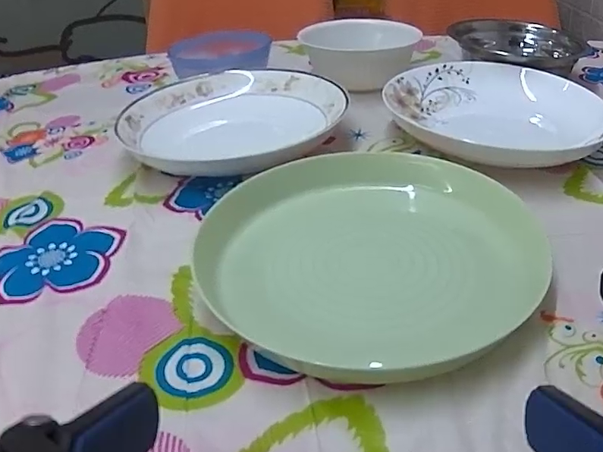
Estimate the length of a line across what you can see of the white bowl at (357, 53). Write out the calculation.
True size ≈ 8.9 cm
Edges: (309, 57), (412, 52)
Size in the image = √((412 - 309)² + (57 - 52)²) = 103 px
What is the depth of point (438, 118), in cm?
43.0
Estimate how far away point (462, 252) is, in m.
0.296
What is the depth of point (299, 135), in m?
0.405
